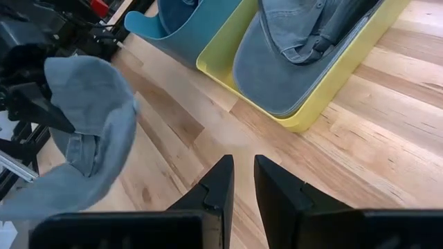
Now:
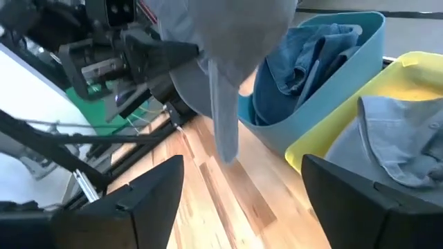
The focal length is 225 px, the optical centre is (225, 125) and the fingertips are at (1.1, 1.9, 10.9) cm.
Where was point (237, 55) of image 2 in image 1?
out of view
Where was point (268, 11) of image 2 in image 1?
out of view
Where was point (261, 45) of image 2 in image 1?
out of view
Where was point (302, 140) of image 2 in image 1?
[211, 47]
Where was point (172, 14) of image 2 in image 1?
out of view
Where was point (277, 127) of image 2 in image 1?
[179, 35]
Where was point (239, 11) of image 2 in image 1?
out of view
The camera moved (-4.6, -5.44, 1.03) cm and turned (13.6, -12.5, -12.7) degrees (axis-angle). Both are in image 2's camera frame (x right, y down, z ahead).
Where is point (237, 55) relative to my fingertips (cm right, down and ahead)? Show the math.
Same point in image 1: out of view, so can't triangulate
Depth by eye ≈ 13.8 cm
Right of the camera = (x - centre x) · depth / focal length = (237 - 225) · 13.8 / 225 = 0.7 cm
Down from the camera = (y - centre y) · depth / focal length = (55 - 125) · 13.8 / 225 = -4.3 cm
From the fingertips = (right, down, depth) - fingertips = (0.7, -4.3, 13.8) - (1.1, 1.9, 10.9) = (-0.4, -6.2, 2.9) cm
Is that point where the fingertips would close? no
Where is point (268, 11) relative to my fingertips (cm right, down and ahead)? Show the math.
Same point in image 1: out of view, so can't triangulate
Depth by eye ≈ 12.5 cm
Right of the camera = (x - centre x) · depth / focal length = (268 - 225) · 12.5 / 225 = 2.4 cm
Down from the camera = (y - centre y) · depth / focal length = (11 - 125) · 12.5 / 225 = -6.3 cm
From the fingertips = (right, down, depth) - fingertips = (2.4, -6.3, 12.5) - (1.1, 1.9, 10.9) = (1.3, -8.2, 1.6) cm
Is that point where the fingertips would close? no
